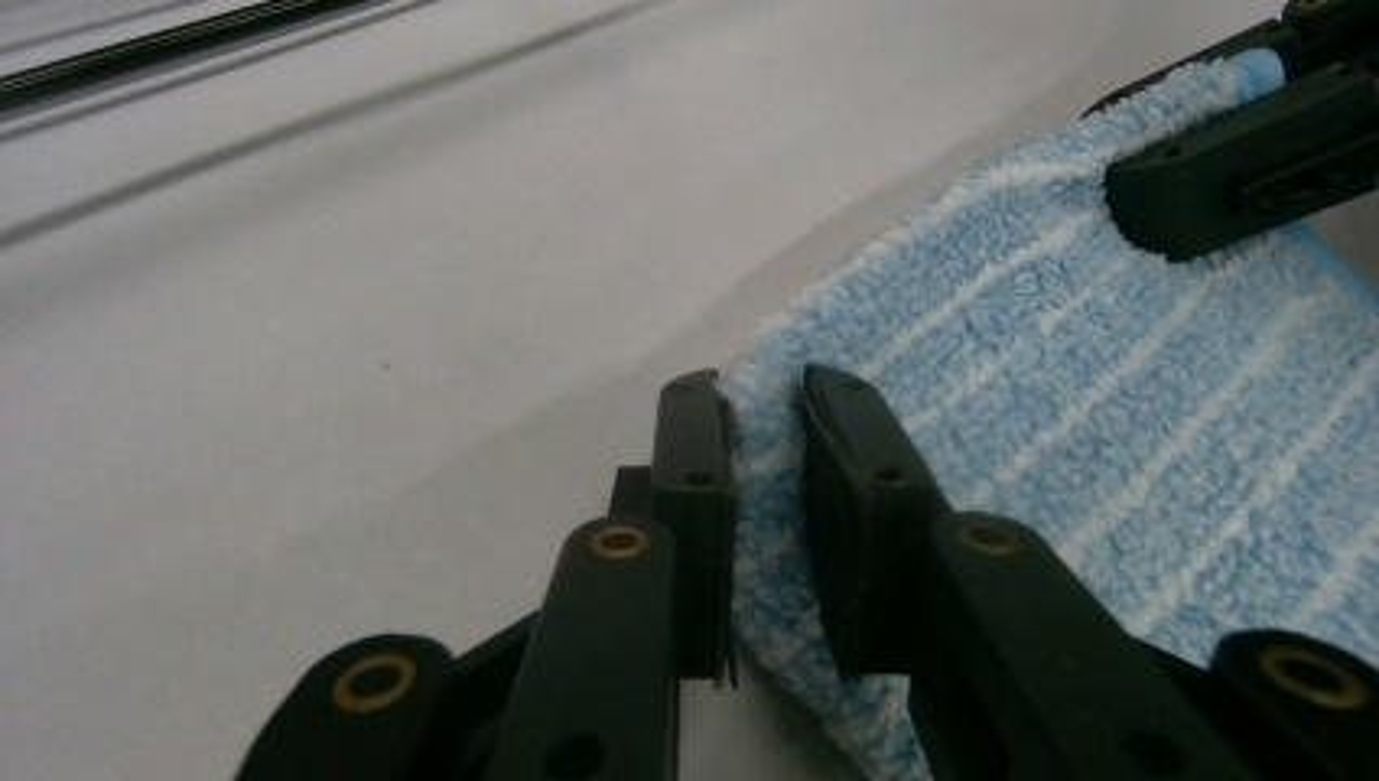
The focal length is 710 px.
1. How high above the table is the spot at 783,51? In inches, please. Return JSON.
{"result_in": 0.0}
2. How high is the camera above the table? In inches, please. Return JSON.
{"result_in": 4.2}
